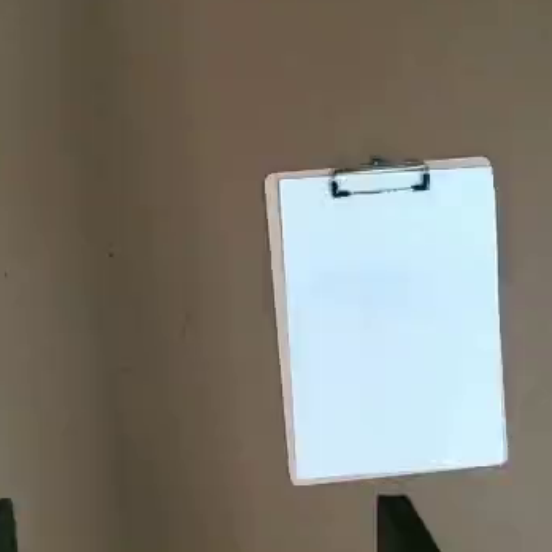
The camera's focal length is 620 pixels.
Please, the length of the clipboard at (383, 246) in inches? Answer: About 12.4 inches.
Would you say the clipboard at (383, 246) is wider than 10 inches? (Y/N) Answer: N.
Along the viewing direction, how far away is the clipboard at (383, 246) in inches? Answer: About 23.6 inches.
